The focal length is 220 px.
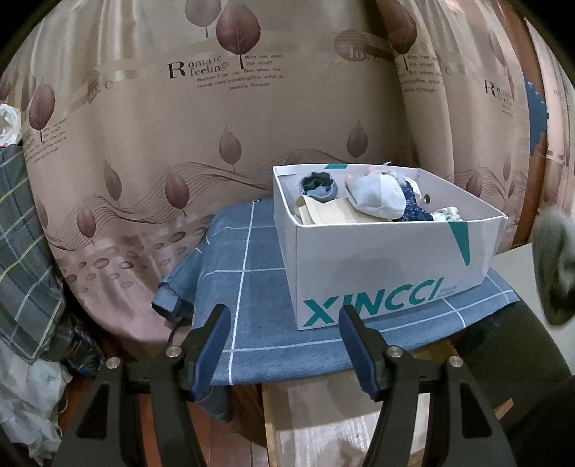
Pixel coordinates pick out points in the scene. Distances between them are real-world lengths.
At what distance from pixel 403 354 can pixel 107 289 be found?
642 mm

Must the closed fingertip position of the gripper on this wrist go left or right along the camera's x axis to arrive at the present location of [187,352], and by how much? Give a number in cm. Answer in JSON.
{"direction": "left", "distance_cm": 3.8}

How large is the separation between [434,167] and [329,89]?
0.266 m

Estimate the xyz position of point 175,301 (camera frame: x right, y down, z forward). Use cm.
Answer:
(-24.0, 11.9, 44.0)

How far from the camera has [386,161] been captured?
1.585 ft

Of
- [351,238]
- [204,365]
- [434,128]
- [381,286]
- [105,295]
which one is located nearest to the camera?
[204,365]

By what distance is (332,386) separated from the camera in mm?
343

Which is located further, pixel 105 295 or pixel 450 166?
pixel 105 295

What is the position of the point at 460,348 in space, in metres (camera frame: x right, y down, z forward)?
(0.381, 0.215, 0.322)

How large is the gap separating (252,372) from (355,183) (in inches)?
7.91

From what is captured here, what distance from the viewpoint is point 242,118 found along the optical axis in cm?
40.8

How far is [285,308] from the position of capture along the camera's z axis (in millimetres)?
233

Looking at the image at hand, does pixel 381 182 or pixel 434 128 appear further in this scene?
pixel 434 128

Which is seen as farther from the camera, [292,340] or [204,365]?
[292,340]

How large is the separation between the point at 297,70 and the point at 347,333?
1.536 ft

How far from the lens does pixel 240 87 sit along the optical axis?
1.181 ft

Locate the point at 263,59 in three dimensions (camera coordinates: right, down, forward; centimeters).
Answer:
(-4.0, -37.9, 32.1)

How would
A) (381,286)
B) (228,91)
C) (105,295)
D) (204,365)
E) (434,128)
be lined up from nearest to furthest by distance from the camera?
(204,365) < (381,286) < (434,128) < (228,91) < (105,295)

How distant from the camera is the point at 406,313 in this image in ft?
0.685

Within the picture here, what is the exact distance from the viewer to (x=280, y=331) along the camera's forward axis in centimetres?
20.5

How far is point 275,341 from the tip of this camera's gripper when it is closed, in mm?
84

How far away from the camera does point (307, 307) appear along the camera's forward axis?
0.191m

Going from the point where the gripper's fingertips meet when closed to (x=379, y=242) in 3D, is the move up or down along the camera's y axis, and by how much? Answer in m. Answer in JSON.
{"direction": "up", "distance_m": 0.039}

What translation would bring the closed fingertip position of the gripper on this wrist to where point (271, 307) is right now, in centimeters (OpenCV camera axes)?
(-1.3, 3.0, 10.4)

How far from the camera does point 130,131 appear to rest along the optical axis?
0.329 metres

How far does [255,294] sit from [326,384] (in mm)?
247

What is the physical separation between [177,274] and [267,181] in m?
0.306
